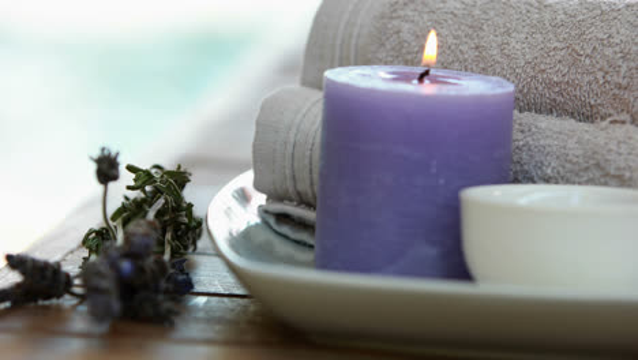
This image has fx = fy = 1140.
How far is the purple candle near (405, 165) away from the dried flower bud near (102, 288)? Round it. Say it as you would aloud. eleven centimetres
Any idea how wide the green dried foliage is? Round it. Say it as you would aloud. five centimetres
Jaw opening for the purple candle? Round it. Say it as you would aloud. seven centimetres
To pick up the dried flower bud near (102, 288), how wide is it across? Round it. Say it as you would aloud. one centimetre
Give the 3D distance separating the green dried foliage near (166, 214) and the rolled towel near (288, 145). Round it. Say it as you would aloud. seven centimetres
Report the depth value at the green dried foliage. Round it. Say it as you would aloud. fifty-one centimetres
